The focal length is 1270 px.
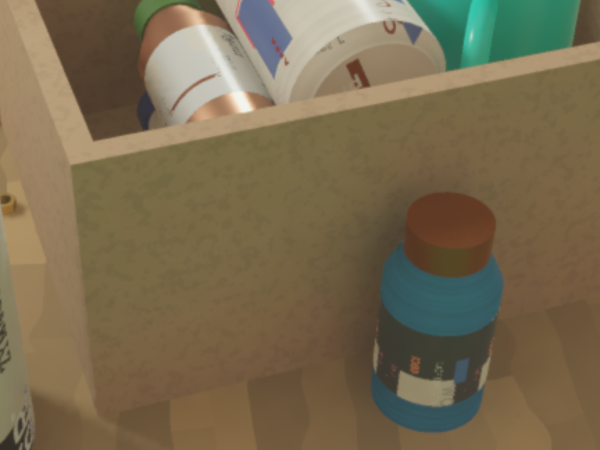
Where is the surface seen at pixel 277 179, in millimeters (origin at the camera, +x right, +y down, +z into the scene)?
(-8, -15, 434)

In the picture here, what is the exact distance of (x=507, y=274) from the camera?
508 millimetres

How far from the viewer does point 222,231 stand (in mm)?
439

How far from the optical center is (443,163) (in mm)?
457

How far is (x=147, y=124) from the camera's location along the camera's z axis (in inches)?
22.61

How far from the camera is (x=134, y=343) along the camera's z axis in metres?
0.458

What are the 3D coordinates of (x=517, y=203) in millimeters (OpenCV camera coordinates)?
(81, -8, 484)

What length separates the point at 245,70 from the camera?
1.641 feet

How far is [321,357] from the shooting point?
0.500 meters

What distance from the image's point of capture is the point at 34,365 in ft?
1.623

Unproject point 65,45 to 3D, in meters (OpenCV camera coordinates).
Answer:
(-0.109, -0.084, 0.592)

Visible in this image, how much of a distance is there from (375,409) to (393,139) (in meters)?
0.108

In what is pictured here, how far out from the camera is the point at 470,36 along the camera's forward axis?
486mm
